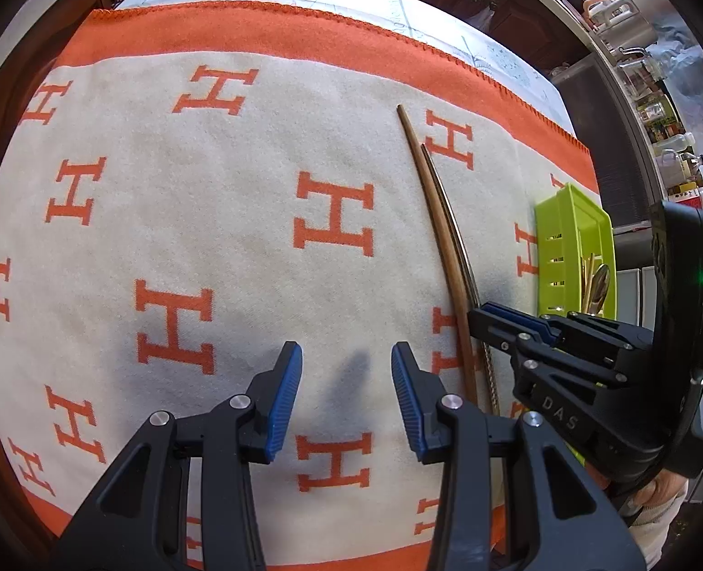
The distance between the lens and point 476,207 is 18.6 cm.
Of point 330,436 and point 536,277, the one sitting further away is point 536,277.
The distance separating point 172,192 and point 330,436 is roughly 16.2 cm.
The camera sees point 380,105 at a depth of 16.6 cm.
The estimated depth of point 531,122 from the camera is 23.3 cm.
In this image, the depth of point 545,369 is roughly 9.4 cm.
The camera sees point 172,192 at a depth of 12.4 cm.
